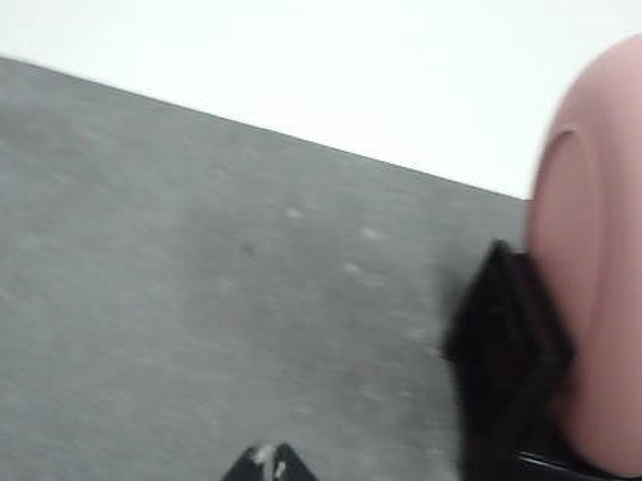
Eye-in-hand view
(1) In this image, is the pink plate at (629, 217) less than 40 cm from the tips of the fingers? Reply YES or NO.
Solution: YES
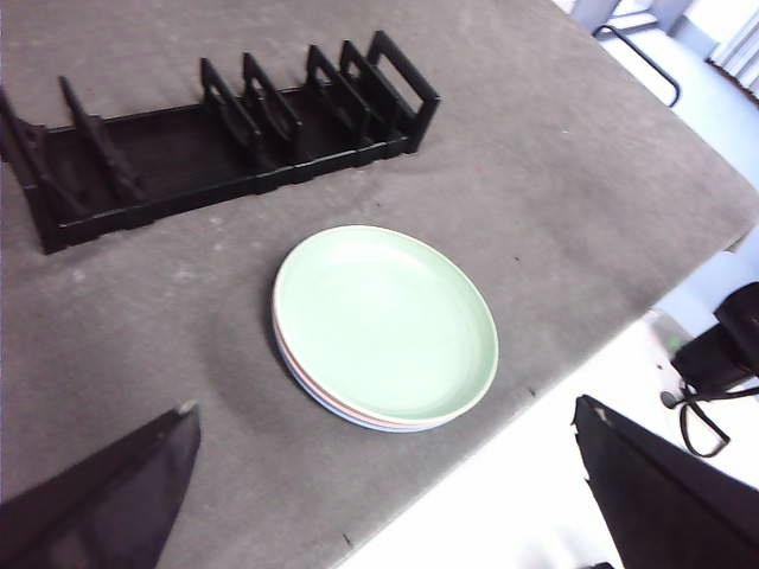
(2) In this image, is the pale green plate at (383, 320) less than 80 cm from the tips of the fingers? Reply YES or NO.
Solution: YES
